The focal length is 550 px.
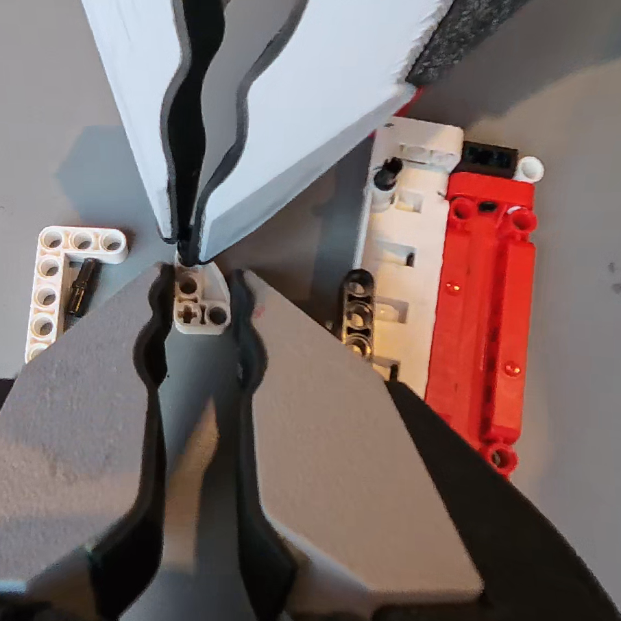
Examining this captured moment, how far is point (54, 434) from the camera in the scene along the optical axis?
0.08 m

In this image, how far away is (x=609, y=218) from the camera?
0.604 feet

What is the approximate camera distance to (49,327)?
137 millimetres

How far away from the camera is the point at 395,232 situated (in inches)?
6.29

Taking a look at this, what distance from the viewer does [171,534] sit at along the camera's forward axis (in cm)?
13.3

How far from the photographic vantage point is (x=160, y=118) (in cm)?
10.2
